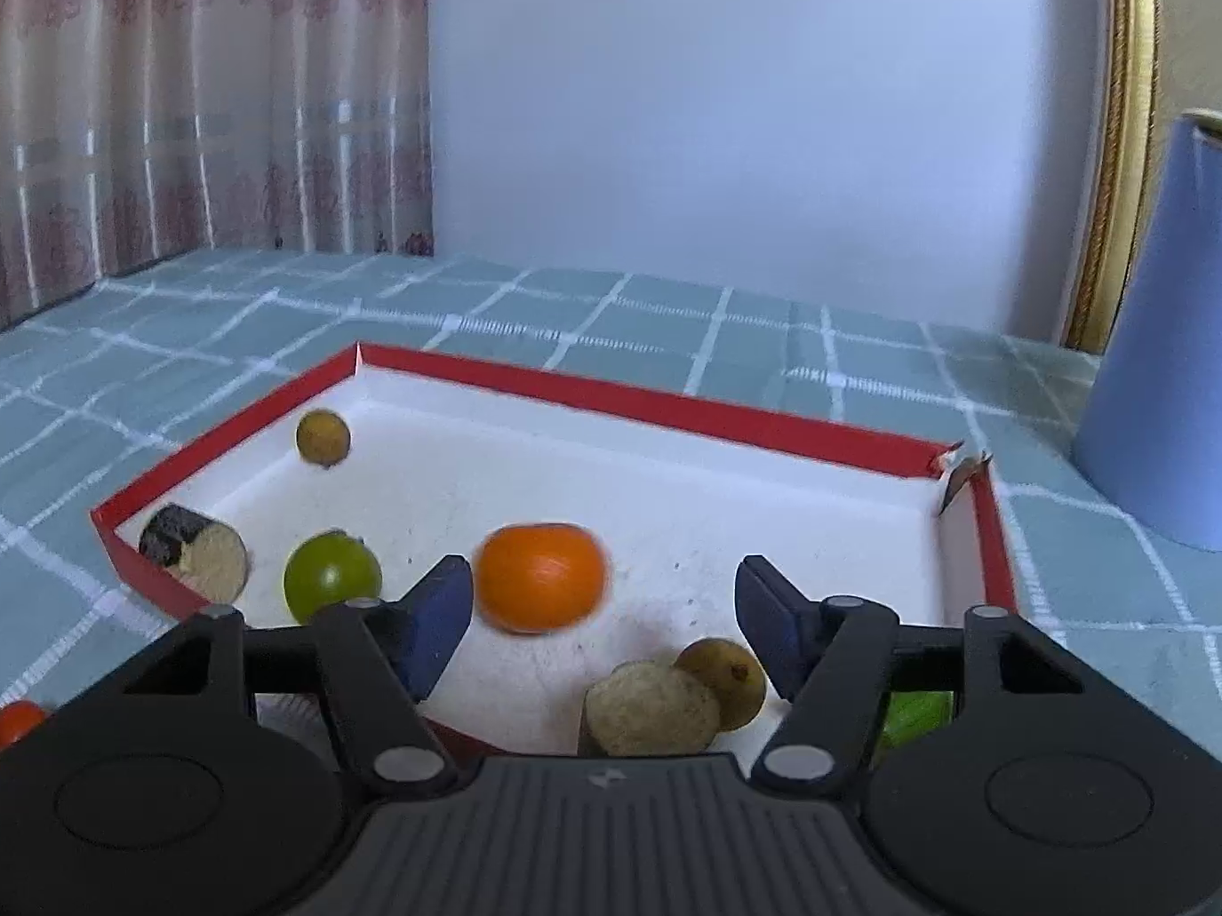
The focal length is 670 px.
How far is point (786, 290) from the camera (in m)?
1.035
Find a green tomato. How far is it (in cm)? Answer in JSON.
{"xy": [333, 569], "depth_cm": 19.4}
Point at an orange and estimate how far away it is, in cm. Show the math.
Position in the image: (540, 577)
Endpoints: (541, 523), (541, 633)
Size in the image = 633 - 523 = 110 px
True size ≈ 3.5 cm
Distance = focal length * true size / size in the image = 670 * 3.5 / 110 = 21.3 cm
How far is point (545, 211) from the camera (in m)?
1.205
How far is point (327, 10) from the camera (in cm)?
102.1
